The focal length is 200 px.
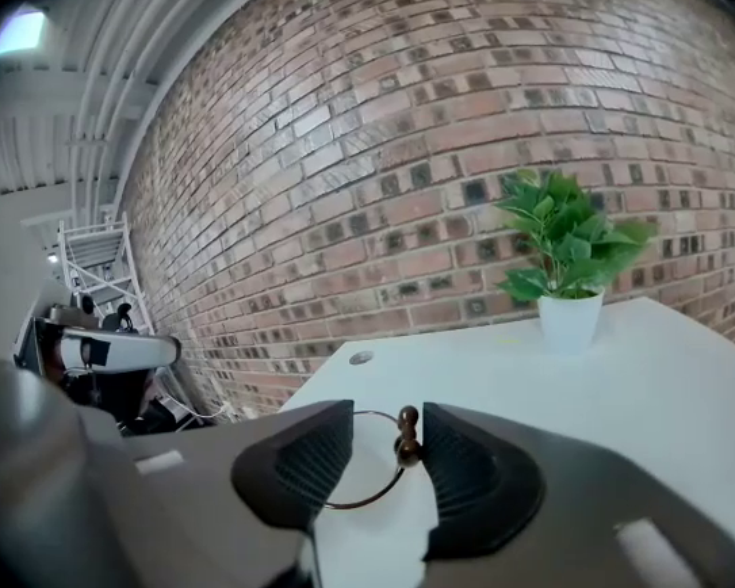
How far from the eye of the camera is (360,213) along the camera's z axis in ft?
1.491

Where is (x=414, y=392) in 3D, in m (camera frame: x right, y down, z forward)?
(0.070, 0.150, 0.287)

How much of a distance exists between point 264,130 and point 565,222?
2.448ft

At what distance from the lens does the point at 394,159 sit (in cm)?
39.6

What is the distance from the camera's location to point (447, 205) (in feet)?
1.254

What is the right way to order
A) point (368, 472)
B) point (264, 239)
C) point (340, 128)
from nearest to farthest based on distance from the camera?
point (368, 472) → point (340, 128) → point (264, 239)

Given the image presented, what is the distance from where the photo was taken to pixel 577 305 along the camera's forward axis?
0.650 ft

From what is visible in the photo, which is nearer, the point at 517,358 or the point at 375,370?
the point at 517,358

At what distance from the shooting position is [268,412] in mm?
865

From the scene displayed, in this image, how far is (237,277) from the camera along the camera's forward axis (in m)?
0.676

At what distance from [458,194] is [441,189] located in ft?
0.114

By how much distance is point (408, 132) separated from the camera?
1.212 ft

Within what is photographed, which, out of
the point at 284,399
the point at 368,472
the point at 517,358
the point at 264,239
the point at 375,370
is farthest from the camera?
the point at 284,399

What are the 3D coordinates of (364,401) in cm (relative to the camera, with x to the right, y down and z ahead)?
(-0.7, 16.9, 29.9)

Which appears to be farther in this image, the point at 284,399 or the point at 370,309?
the point at 284,399

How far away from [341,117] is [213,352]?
44.79 inches

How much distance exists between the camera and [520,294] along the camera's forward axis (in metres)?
0.260

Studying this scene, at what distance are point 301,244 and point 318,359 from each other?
1.150 ft

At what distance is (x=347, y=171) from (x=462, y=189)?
258 millimetres

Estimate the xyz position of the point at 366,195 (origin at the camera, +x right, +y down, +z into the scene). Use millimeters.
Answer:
(-6, -220, 440)

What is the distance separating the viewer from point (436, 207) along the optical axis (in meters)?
0.392

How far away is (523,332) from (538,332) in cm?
2.9
